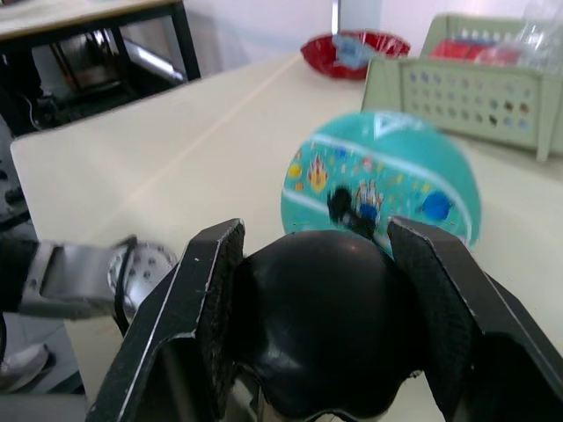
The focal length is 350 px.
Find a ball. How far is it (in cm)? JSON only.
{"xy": [398, 166], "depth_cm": 25.4}
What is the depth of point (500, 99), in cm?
45.6
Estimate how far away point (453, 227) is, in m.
0.252
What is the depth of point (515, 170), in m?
0.452
